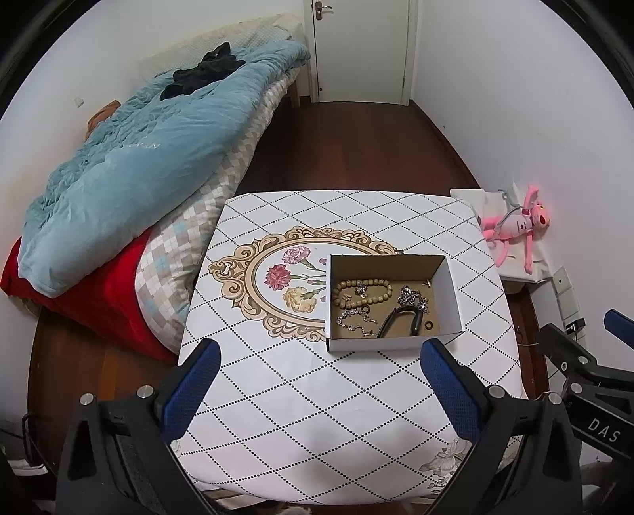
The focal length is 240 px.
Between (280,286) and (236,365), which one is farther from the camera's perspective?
(280,286)

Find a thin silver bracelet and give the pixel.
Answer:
(355,322)

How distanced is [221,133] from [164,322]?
468 mm

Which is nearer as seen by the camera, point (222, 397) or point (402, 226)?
point (222, 397)

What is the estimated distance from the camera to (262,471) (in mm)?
240

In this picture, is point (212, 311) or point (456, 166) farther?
point (456, 166)

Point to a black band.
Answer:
[400, 322]

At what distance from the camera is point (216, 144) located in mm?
505

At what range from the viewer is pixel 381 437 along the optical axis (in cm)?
26.2

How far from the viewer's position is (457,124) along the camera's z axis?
1172 mm

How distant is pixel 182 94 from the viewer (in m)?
0.963

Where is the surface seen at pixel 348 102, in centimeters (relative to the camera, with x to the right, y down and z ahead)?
(28.1, -156.7, 189.8)

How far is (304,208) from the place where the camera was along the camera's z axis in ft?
1.599

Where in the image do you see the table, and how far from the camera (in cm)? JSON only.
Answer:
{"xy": [317, 396], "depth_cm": 30.1}

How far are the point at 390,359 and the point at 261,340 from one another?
19.2 cm

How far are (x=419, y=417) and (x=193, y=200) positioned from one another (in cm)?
61.0

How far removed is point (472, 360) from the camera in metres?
0.306

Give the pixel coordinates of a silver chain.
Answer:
[414, 298]

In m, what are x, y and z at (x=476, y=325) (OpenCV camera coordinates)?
(0.263, 0.095, 0.336)

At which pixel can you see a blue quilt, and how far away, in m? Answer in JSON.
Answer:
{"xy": [131, 158], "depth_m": 0.363}

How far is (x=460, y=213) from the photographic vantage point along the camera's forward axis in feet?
1.540

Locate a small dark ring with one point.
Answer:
(428, 326)

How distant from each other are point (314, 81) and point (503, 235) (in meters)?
1.999
